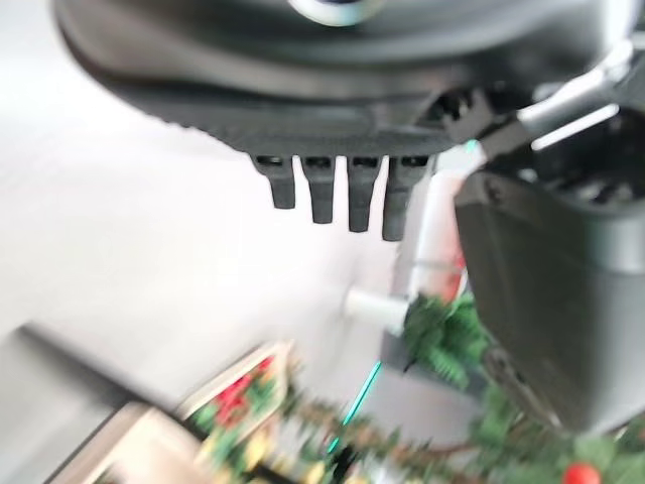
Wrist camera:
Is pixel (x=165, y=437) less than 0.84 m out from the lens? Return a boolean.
True
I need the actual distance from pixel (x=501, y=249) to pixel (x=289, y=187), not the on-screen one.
Just about 84 mm.
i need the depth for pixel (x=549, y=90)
It's roughly 54 mm from the lens.
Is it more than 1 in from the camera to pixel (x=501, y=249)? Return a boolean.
True
